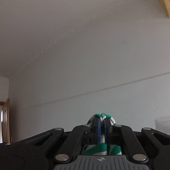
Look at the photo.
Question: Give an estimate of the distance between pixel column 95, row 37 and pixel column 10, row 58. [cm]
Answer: Just about 130.9 centimeters.

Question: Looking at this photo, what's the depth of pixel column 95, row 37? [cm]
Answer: Roughly 98.0 centimeters.

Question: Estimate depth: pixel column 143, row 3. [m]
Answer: It's about 0.753 meters away.

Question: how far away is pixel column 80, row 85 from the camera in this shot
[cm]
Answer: Around 98.4 centimeters.

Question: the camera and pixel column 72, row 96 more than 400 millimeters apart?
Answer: yes

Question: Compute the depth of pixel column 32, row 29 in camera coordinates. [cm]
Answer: It's roughly 116.3 centimeters from the lens.

